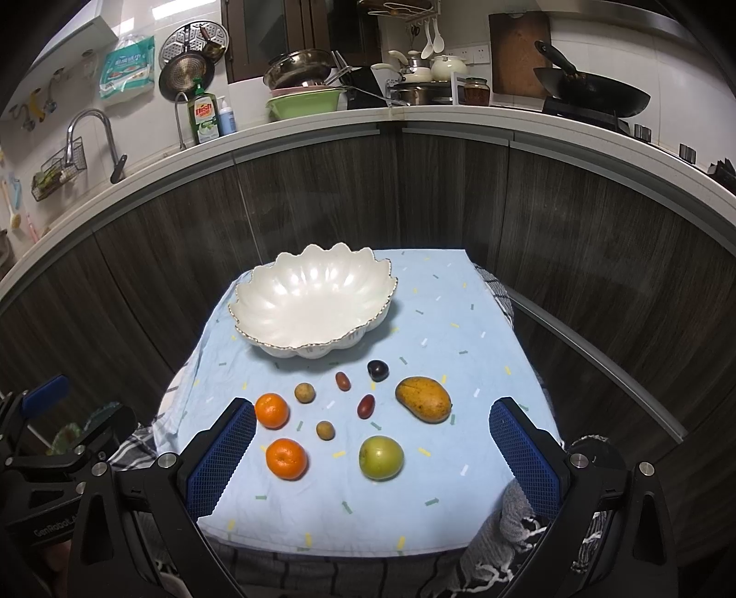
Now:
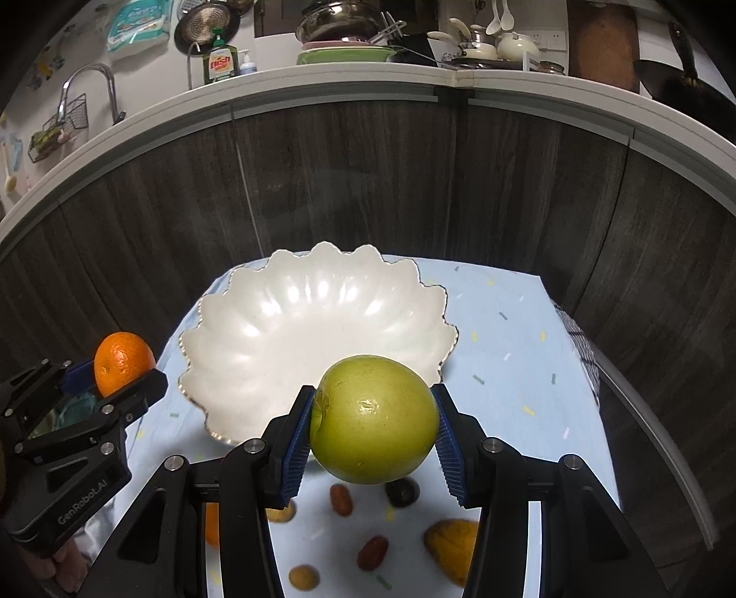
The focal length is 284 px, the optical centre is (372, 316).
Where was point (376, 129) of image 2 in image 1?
[336, 161]
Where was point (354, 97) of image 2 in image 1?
[318, 140]
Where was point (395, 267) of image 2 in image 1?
[358, 253]
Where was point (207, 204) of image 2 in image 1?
[219, 227]
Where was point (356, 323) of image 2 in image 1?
[338, 292]
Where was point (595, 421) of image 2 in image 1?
[505, 327]
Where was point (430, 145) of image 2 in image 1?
[377, 167]
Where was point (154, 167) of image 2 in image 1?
[176, 201]
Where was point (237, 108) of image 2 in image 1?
[236, 156]
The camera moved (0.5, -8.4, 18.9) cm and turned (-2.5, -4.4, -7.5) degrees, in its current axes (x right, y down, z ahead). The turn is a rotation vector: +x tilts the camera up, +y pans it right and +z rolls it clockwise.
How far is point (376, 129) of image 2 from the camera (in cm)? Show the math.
In image 1: (336, 161)
Lens distortion: too large to triangulate
Depth ~ 45.3 cm
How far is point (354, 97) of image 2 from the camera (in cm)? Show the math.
In image 1: (318, 140)
Lens distortion: too large to triangulate
Depth ~ 39.6 cm
